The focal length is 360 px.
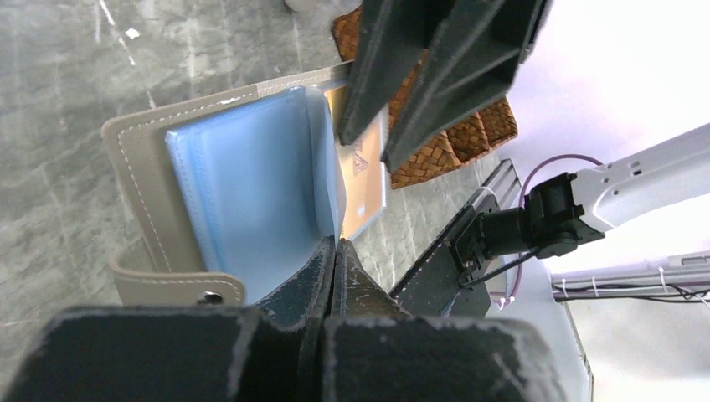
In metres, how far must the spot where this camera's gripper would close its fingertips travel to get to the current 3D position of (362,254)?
0.18

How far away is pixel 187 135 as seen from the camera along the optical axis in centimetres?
11.3

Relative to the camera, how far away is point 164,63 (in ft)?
0.75

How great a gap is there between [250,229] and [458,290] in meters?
0.36

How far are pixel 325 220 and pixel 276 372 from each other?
103 mm

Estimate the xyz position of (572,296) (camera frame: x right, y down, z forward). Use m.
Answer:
(0.449, 0.191, 0.738)

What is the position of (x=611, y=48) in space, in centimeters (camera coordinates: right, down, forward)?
(42.5, -25.6, 59.0)

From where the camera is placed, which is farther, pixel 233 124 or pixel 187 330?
pixel 233 124

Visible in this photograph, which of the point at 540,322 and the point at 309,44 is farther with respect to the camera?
the point at 540,322

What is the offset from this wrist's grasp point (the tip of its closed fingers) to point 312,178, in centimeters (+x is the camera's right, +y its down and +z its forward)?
(-1.2, -2.8, 0.8)

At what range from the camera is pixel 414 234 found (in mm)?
402

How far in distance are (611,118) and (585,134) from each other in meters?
0.05

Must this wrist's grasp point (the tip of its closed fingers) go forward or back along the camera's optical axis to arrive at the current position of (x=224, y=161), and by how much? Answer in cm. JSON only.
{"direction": "back", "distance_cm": 2.6}

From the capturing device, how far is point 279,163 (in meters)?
0.14

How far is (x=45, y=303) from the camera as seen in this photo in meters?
0.16

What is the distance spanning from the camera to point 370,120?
181 mm

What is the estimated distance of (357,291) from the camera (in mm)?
90

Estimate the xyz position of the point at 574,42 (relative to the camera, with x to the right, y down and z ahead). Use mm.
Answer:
(378, -276, 613)

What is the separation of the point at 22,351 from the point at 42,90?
0.12 m

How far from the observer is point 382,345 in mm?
32

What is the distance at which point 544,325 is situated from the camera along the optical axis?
2.178 feet

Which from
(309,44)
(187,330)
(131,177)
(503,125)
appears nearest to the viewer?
(187,330)

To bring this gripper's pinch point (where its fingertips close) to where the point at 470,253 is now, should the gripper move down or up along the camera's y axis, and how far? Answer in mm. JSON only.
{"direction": "down", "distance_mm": 48}

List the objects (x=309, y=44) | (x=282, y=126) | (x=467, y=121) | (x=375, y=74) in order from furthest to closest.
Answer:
(x=467, y=121), (x=309, y=44), (x=375, y=74), (x=282, y=126)

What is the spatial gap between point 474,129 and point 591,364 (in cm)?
79.6

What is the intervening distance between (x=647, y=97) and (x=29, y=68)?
2.535ft

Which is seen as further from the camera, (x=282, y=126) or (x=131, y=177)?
(x=282, y=126)
